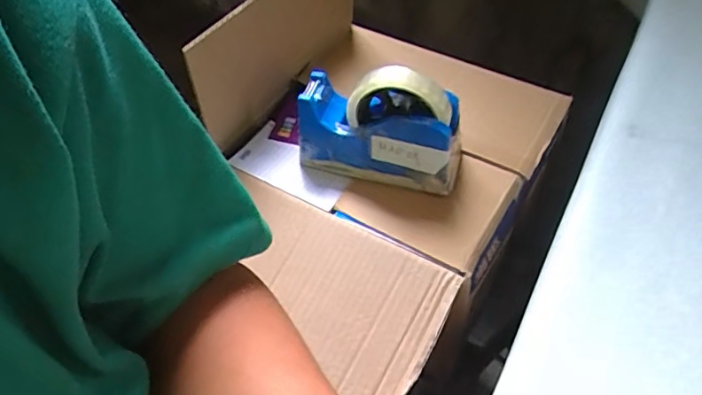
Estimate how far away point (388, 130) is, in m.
0.48
